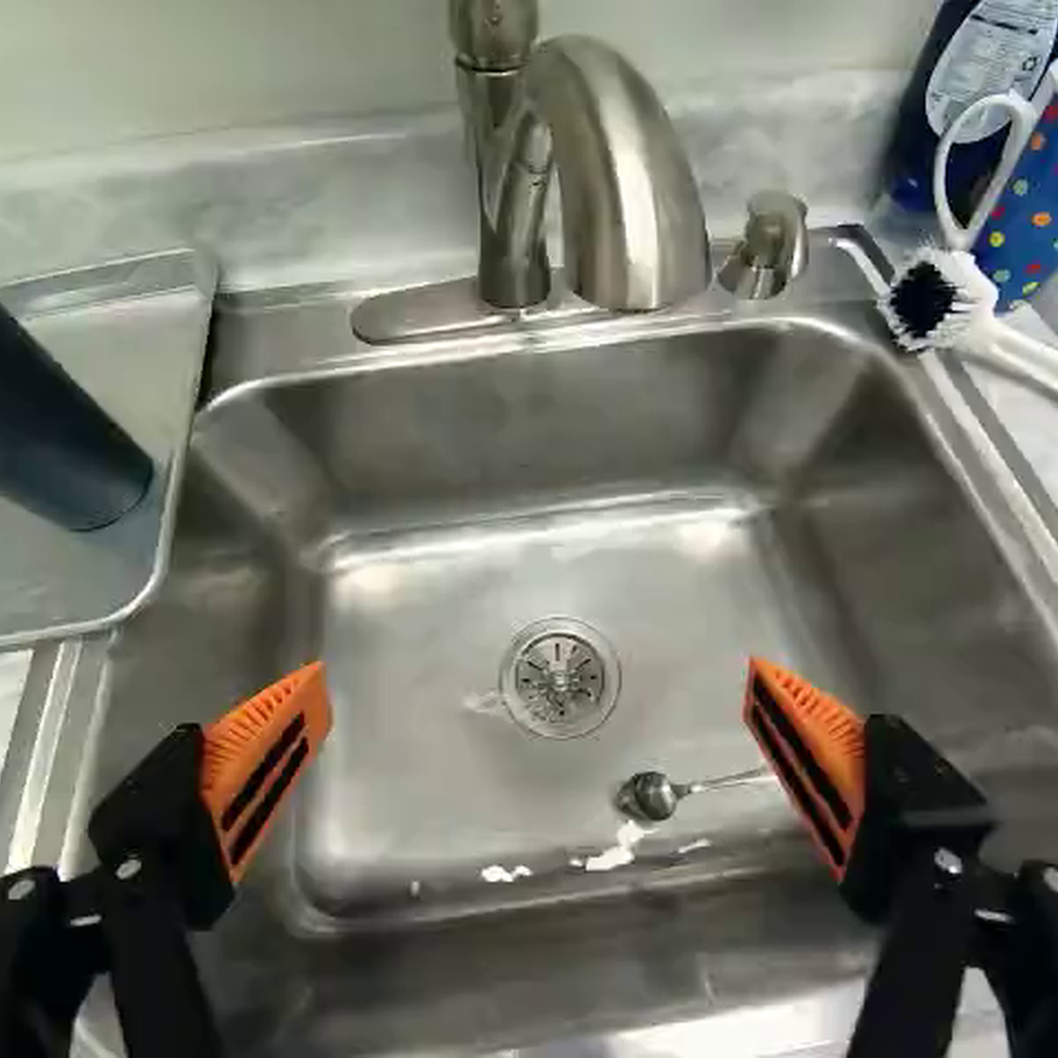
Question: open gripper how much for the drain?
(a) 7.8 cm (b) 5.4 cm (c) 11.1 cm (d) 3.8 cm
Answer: (c)

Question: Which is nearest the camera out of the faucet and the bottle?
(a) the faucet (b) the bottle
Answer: (a)

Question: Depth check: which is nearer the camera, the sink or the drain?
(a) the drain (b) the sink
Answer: (b)

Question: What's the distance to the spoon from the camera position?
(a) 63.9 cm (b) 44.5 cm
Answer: (b)

